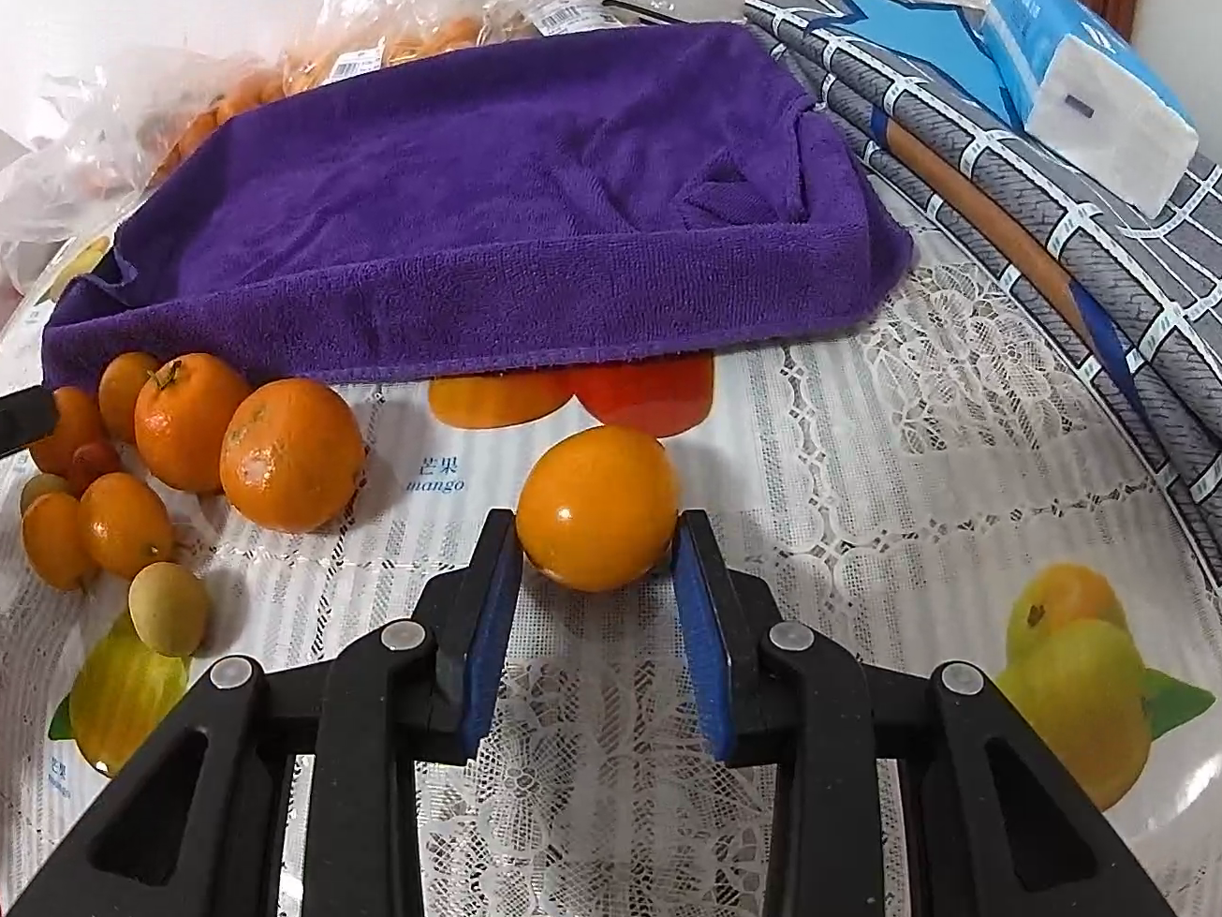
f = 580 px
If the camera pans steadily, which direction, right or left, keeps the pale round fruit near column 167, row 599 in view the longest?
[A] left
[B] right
A
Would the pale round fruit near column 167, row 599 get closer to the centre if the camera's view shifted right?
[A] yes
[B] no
B
